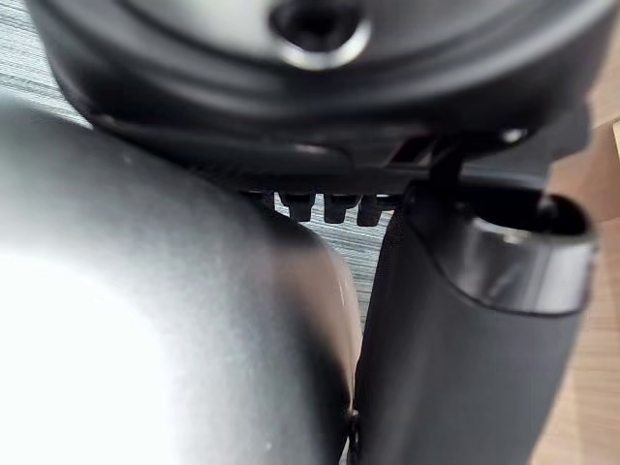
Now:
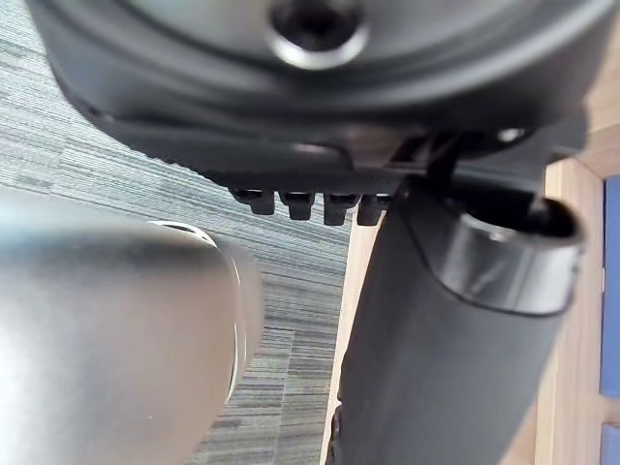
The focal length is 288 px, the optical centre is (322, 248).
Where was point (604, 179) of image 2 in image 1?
out of view
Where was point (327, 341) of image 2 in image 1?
hidden
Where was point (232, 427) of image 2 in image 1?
hidden
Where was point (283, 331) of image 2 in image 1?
hidden
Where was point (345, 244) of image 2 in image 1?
hidden
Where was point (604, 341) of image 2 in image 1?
out of view
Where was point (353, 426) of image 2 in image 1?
on the gripper
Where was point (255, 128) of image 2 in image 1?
on the gripper
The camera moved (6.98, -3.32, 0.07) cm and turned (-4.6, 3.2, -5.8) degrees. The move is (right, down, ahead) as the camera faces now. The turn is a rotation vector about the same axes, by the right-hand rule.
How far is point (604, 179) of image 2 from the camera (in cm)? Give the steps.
In image 1: out of view, so can't triangulate
Estimated depth ≈ 41.1 cm
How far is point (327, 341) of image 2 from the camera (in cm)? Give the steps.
In image 1: hidden, so can't triangulate
Estimated depth ≈ 71.8 cm
